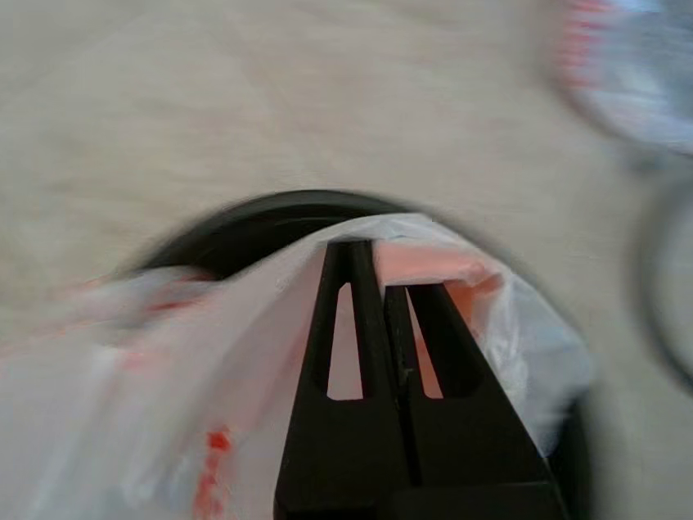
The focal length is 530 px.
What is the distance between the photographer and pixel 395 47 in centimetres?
55.9

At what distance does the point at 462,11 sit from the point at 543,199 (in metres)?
0.218

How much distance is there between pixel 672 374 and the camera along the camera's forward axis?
0.504 meters

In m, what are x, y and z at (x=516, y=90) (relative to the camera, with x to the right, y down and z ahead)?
(0.173, -0.174, 0.553)

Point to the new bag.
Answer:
[130, 386]

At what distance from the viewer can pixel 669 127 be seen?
1.705 feet

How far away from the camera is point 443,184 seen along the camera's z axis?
21.01 inches

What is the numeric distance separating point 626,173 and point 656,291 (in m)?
0.119

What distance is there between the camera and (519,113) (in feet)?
1.799

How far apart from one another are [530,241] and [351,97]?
0.755ft

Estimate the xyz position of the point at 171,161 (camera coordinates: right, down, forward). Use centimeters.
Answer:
(-17.9, -9.9, 53.3)

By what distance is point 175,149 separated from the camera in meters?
0.535

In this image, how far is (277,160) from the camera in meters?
0.535

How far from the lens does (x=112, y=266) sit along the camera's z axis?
510mm

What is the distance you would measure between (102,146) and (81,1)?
0.171 meters
